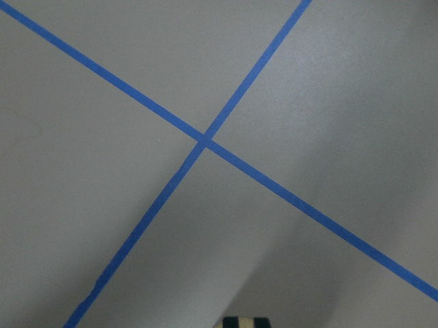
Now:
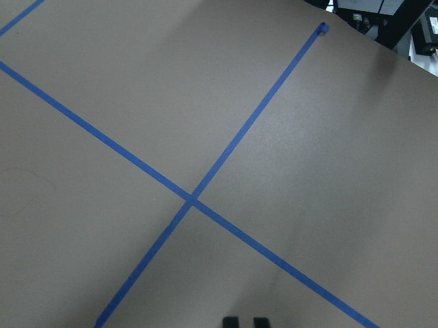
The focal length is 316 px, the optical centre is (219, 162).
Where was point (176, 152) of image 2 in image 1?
[185, 82]
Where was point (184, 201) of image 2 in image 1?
[196, 142]
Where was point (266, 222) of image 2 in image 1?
[298, 166]
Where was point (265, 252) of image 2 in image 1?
[297, 202]
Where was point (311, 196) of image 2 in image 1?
[355, 133]
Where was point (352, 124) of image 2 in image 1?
[411, 40]
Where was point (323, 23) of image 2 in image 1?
out of view
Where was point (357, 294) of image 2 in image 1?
[413, 253]
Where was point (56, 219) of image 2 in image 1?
[44, 166]
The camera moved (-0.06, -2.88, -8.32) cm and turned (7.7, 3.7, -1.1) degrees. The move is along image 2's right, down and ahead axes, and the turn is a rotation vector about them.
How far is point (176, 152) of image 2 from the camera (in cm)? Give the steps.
Same point in image 1: (185, 82)
Lens distortion: small
With the camera's turn undone = (185, 82) rotated by (-7.7, -3.7, 1.1) degrees = (166, 125)
Disparity in y = 125 - 152 = -27 px
Pixels from centre = 125 - 162 = -37 px
Depth = (focal length * move down - pixels from centre * move ahead) / disparity = (316 * (-2.88) - (-37) * (-8.32)) / (-27) = (-910.08 - 307.84) / (-27) = -1217.92 / (-27) = 45.1 cm
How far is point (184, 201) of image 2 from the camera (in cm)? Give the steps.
Same point in image 1: (196, 142)
Lens distortion: small
With the camera's turn undone = (196, 142) rotated by (-7.7, -3.7, 1.1) degrees = (175, 184)
Disparity in y = 184 - 201 = -17 px
Pixels from centre = 184 - 162 = 22 px
Depth = (focal length * move down - pixels from centre * move ahead) / disparity = (316 * (-2.88) - 22 * (-8.32)) / (-17) = (-910.08 - (-183.04)) / (-17) = -727.04 / (-17) = 42.8 cm
